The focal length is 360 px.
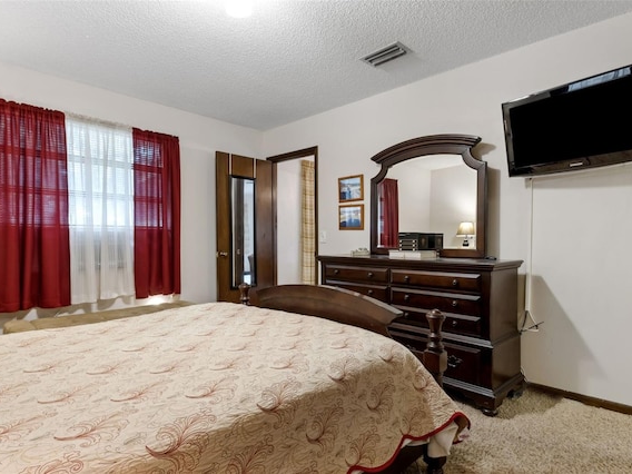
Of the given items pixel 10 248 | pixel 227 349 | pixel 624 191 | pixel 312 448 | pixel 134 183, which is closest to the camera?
pixel 312 448

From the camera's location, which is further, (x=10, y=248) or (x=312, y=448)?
(x=10, y=248)

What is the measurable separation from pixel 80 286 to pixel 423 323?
311 cm

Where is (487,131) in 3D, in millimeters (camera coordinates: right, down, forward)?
(1452, -886, 2970)

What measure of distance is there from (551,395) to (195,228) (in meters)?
3.85

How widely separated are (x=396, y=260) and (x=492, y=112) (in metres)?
1.48

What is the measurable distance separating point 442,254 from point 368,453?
220 centimetres

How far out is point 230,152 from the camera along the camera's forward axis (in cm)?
468

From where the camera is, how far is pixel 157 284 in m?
3.87

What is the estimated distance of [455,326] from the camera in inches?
99.8

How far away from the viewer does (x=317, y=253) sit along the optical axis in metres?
4.40

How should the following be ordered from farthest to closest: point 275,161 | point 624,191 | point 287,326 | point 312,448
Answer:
1. point 275,161
2. point 624,191
3. point 287,326
4. point 312,448

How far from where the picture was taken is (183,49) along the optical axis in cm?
280

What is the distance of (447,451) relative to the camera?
1490mm

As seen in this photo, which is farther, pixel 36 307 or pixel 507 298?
pixel 36 307

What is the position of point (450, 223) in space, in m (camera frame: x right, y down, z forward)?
(1.18, -0.12, 3.09)

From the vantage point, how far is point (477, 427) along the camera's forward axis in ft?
7.16

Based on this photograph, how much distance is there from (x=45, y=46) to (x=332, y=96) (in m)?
2.47

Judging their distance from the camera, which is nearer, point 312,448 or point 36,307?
point 312,448

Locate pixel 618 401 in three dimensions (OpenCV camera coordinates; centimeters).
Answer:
(206, 112, 238)

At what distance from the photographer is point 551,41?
2.65m

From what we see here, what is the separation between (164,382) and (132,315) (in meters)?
2.35

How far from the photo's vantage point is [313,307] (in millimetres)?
2077
